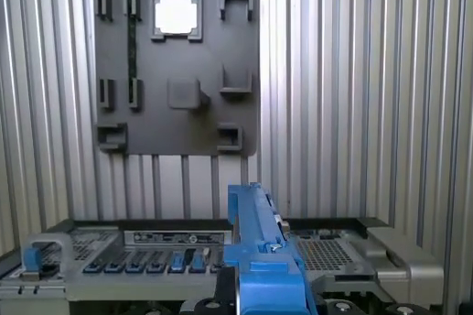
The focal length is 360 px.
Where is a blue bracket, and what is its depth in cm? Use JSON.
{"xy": [277, 300], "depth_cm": 9.7}
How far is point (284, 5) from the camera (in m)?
0.453
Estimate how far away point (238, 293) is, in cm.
10.9
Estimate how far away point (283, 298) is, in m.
0.098
